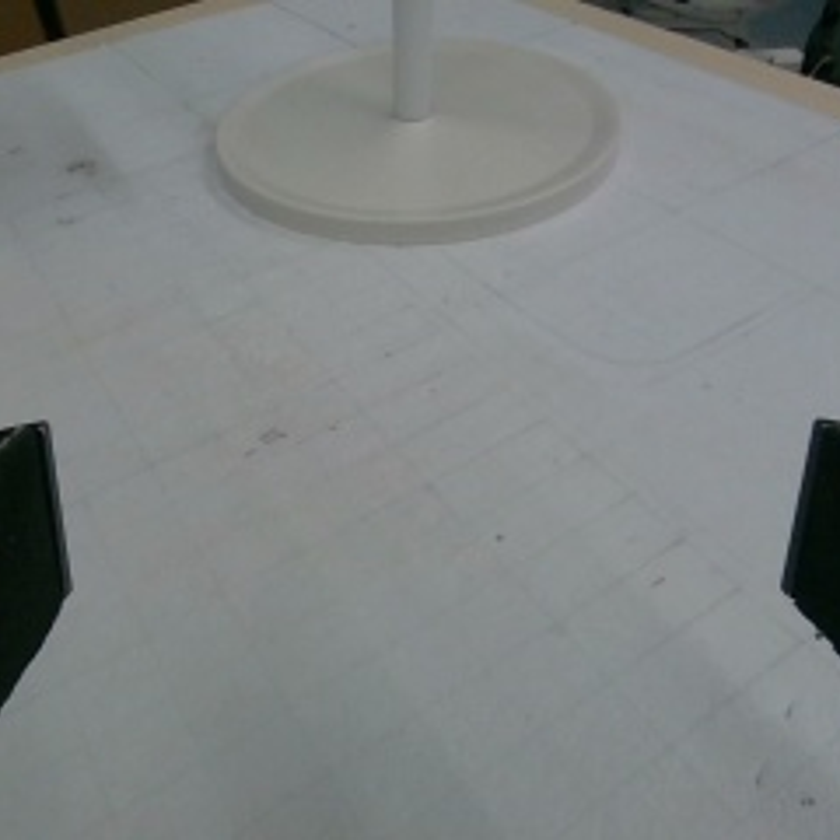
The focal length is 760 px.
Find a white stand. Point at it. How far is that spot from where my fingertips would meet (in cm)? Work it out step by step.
Where the fingertips would meet: pixel (402, 463), depth ≈ 11.2 cm
White stand: pixel (453, 162), depth ≈ 35.4 cm
Forward = object depth - fingertip depth = 35.4 - 11.2 = 24.2 cm
Right of the fingertips ≈ 4.3 cm
Down from the fingertips ≈ -12.6 cm
Total distance = sqrt(forward^2 + right^2 + down^2) = sqrt(24.2^2 + 4.3^2 + (-12.6)^2) = 27.6 cm
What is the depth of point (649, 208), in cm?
33.3
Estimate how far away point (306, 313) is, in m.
0.30
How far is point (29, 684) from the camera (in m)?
0.20
